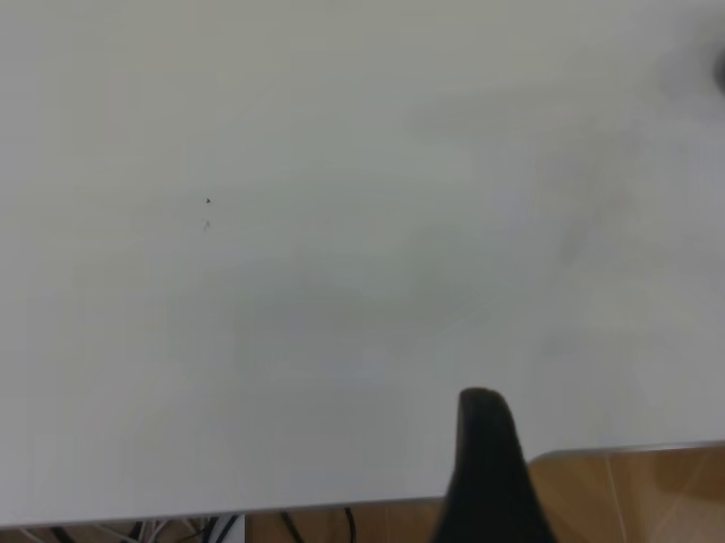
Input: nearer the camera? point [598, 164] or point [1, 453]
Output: Point [1, 453]
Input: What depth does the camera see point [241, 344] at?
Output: 49.8 centimetres
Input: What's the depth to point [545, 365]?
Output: 49.5 centimetres
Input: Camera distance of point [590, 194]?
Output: 55.6 centimetres
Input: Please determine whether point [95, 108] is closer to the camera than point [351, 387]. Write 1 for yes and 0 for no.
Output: 0
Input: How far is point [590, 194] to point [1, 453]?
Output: 46.7 centimetres
